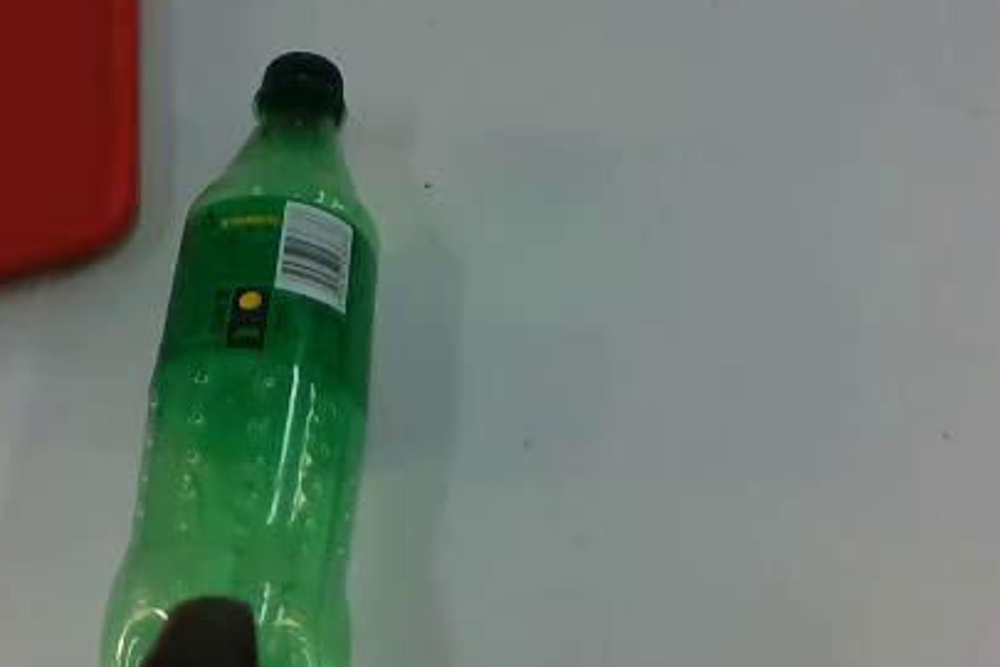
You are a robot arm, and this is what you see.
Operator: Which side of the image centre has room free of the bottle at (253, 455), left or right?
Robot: right
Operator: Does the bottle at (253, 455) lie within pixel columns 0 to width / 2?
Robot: yes
